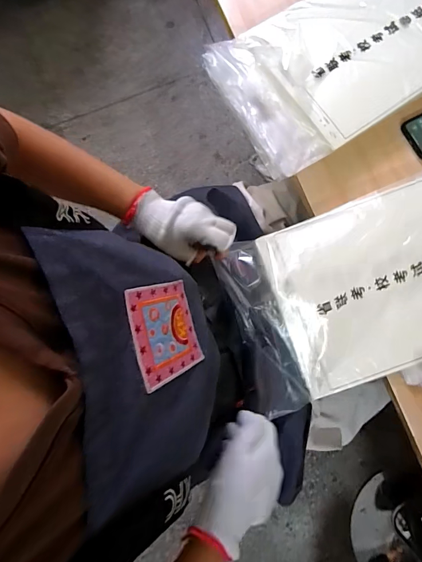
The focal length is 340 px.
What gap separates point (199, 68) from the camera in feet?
4.934

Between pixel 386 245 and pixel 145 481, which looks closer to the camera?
pixel 145 481

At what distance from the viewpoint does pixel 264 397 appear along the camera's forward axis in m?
0.508

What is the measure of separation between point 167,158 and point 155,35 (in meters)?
0.627

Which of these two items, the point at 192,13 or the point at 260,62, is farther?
the point at 192,13

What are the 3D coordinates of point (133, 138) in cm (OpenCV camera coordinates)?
(-32.6, -66.6, 157.6)

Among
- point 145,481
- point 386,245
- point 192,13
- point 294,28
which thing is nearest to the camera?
point 145,481

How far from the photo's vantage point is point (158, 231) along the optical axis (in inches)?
18.33

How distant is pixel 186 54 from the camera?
5.017ft

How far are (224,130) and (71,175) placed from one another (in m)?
1.176

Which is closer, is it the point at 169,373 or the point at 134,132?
the point at 169,373

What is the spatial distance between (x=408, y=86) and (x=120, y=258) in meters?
0.529

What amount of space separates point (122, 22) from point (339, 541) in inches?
91.79

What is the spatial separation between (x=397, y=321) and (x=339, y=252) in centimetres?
13.6

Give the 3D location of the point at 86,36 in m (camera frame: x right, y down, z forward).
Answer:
(-0.577, -1.205, 1.664)

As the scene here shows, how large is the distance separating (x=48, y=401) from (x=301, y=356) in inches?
14.74

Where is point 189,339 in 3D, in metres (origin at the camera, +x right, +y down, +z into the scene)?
(-0.013, 0.050, 0.348)

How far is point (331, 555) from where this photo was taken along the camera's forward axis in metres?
1.223

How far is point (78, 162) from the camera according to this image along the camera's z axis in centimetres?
44.5

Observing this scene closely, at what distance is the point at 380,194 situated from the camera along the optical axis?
1.610ft

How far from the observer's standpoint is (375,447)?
1172mm

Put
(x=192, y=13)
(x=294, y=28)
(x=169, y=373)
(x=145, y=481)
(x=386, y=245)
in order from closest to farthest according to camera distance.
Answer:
1. (x=145, y=481)
2. (x=169, y=373)
3. (x=386, y=245)
4. (x=294, y=28)
5. (x=192, y=13)

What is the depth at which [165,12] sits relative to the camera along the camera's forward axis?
155.2cm
